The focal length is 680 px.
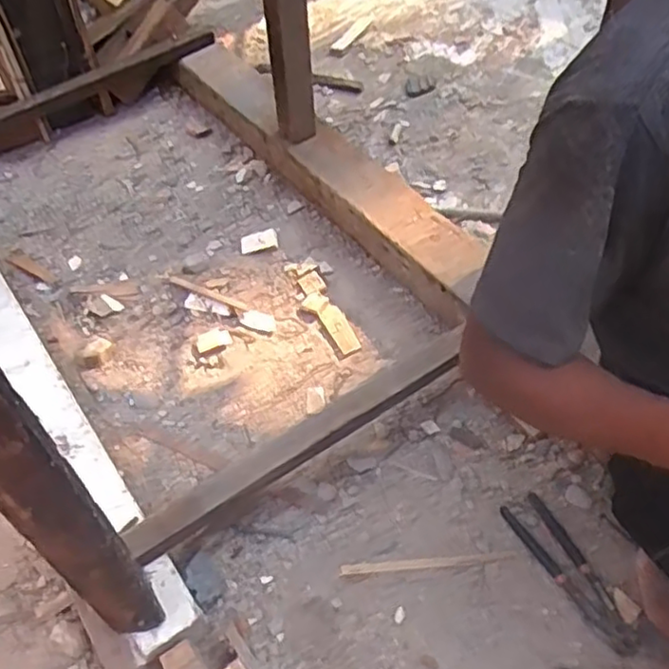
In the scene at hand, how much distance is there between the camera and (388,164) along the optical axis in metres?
1.325

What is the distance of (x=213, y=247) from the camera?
1.236 meters

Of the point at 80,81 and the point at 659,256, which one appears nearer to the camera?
the point at 659,256

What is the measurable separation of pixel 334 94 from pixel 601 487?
1.030 metres

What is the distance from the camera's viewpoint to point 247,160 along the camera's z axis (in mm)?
1376

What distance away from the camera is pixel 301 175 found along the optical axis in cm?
128.4

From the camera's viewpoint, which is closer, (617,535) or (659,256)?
(659,256)

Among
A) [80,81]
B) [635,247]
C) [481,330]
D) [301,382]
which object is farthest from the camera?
[80,81]

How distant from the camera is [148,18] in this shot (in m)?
1.485

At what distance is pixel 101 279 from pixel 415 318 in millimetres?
557

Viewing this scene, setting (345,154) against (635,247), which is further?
(345,154)

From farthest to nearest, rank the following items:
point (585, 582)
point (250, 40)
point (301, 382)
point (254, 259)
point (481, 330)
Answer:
point (250, 40) > point (254, 259) > point (301, 382) > point (585, 582) > point (481, 330)

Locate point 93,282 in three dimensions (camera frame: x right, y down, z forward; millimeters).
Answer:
(-422, -89, 1208)

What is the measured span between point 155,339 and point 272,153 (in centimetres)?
47.2

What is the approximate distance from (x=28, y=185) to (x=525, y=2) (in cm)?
128.6

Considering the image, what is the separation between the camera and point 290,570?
32.87 inches

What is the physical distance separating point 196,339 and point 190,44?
75.2 centimetres

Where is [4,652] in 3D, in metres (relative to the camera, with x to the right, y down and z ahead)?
(-0.391, 0.377, 0.788)

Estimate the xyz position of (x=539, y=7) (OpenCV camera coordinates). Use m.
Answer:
(0.517, -0.820, 1.749)

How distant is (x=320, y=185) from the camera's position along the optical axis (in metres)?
1.214

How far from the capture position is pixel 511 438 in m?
0.939

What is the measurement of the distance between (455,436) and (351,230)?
1.382ft

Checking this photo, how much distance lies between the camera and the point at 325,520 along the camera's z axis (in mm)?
884
